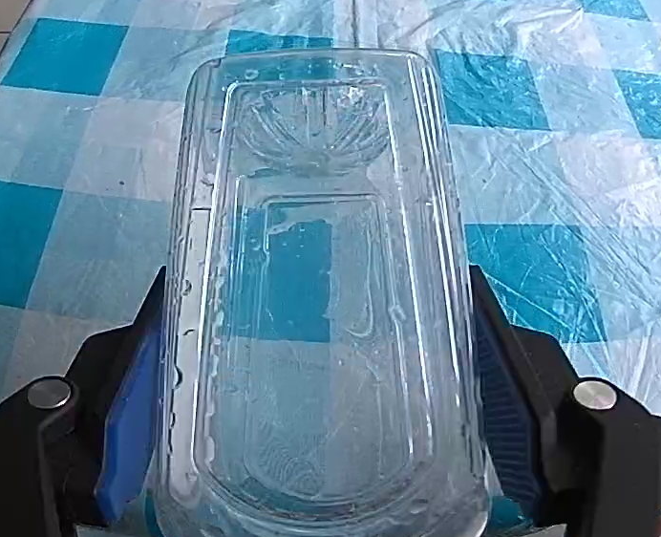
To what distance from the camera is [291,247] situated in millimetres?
102

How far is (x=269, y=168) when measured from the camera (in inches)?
4.20

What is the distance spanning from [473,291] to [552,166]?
0.180m

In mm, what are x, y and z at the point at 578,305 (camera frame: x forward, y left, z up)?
(220, -98, -18)

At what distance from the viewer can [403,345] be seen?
0.318 feet

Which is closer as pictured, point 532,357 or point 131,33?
point 532,357

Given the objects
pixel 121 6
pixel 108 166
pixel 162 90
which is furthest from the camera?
pixel 121 6

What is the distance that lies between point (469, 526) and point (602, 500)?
0.111 ft

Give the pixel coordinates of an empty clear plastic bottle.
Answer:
[319,292]

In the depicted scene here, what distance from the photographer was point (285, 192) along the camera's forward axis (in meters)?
0.105

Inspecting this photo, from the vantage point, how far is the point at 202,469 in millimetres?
91

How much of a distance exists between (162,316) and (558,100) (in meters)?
0.253

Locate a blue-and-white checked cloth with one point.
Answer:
(415,44)

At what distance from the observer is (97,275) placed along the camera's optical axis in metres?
0.206

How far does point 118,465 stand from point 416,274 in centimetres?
5.7

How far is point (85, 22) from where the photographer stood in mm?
276

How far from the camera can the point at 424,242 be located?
4.05 inches

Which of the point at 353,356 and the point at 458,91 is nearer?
the point at 353,356

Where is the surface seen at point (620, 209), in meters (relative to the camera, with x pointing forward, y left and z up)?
(0.247, -0.133, 0.021)
